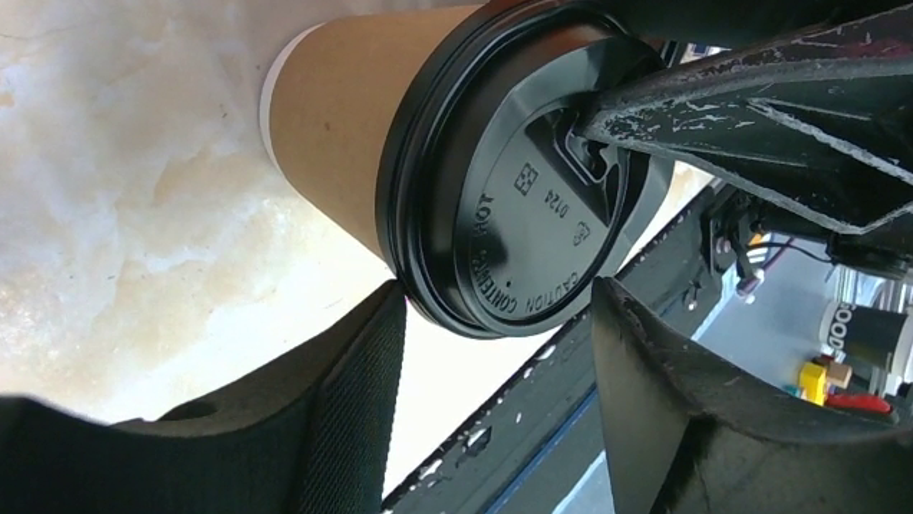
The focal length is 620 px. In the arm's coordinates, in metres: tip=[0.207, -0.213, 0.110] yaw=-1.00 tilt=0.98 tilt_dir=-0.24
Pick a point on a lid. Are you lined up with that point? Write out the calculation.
Lid: at (516, 204)
Going straight down, the gripper lands at: (498, 293)
Error right in the picture: about -0.002 m
Error up in the picture: about 0.024 m
Picture right, in the arm's axes = (cos(yaw), sin(yaw)) = (cos(-1.00), sin(-1.00)) = (0.540, -0.841)
Picture up, in the arm's axes = (-sin(yaw), cos(yaw)) = (0.841, 0.540)
Move = error right * picture right + error up * picture up = -0.002 * (0.540, -0.841) + 0.024 * (0.841, 0.540) = (0.019, 0.015) m
Goal = tip + move = (0.207, -0.213) + (0.019, 0.015) = (0.226, -0.198) m
Length of the move = sqrt(0.019^2 + 0.015^2) = 0.024 m
Lined up (within 0.02 m)? 0.024 >= 0.02, so no
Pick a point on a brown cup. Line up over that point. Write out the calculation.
Brown cup: at (342, 72)
Going straight down, the gripper lands at: (498, 293)
Error right in the picture: about -0.008 m
Error up in the picture: about 0.050 m
Picture right, in the arm's axes = (cos(yaw), sin(yaw)) = (cos(-1.00), sin(-1.00)) = (0.540, -0.841)
Picture up, in the arm's axes = (-sin(yaw), cos(yaw)) = (0.841, 0.540)
Move = error right * picture right + error up * picture up = -0.008 * (0.540, -0.841) + 0.050 * (0.841, 0.540) = (0.038, 0.034) m
Goal = tip + move = (0.207, -0.213) + (0.038, 0.034) = (0.245, -0.179) m
Length of the move = sqrt(0.038^2 + 0.034^2) = 0.051 m
Lined up before the move (within 0.02 m)? 0.051 >= 0.02, so no
